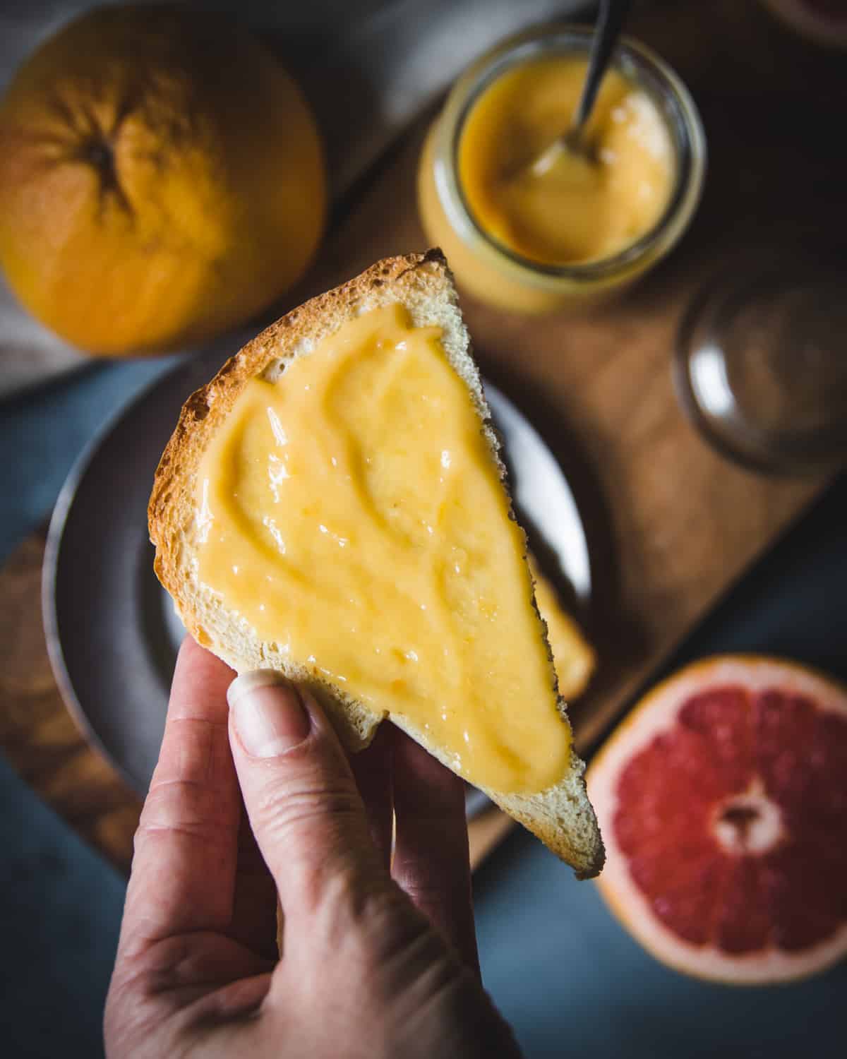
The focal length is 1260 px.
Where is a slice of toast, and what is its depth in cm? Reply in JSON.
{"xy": [230, 631], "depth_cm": 27.0}
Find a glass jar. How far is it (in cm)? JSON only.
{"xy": [509, 265], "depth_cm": 30.6}
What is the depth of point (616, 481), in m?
0.356
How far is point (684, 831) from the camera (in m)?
0.372
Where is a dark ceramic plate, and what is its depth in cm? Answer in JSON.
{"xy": [133, 603], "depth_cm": 34.7}
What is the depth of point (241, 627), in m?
0.268
